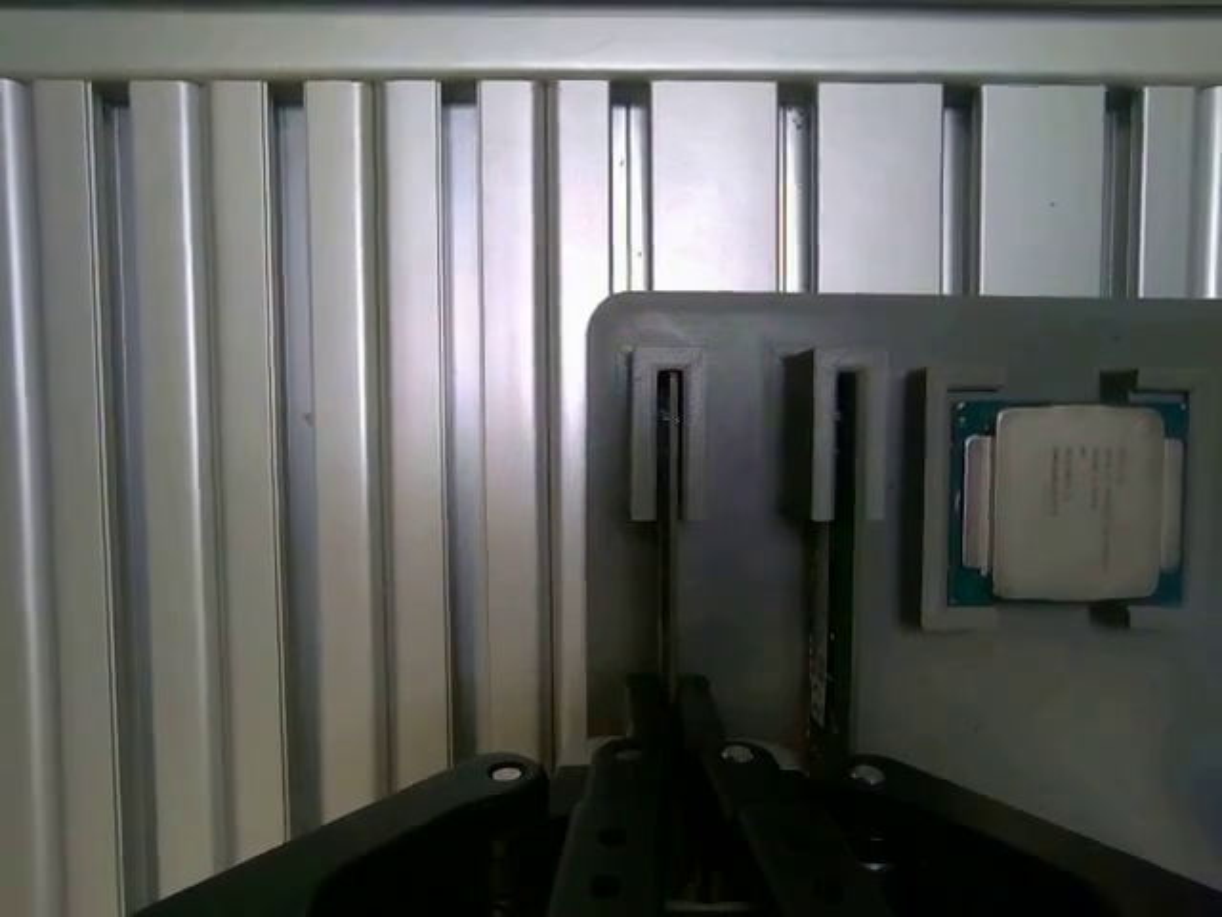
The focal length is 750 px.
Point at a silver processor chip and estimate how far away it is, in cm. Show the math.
Location: (1075, 467)
Endpoints: (1075, 601), (1079, 406)
Apparent size = sqrt((1079 - 1075)^2 + (601 - 406)^2) = 195 px
Actual size: about 4.2 cm
Depth = focal length * actual size / apparent size = 750 * 4.2 / 195 = 16.2 cm
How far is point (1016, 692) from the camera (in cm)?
17.5
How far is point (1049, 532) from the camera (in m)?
0.16
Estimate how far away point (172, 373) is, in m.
0.18
